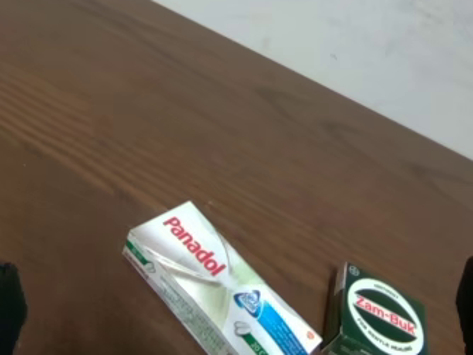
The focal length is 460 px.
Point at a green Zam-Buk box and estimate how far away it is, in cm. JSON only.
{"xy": [375, 340], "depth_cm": 28.0}
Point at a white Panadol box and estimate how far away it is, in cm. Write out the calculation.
Location: (257, 338)
Opposite edges: (186, 326), (248, 266)
Apparent size = √((248 − 186)² + (326 − 266)²) = 86 px
Actual size ≈ 4.9 cm
Depth = focal length × actual size ÷ apparent size = 460 × 4.9 ÷ 86 = 26.2 cm
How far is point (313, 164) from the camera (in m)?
0.454
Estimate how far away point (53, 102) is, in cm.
38.5
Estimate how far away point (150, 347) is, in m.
0.251
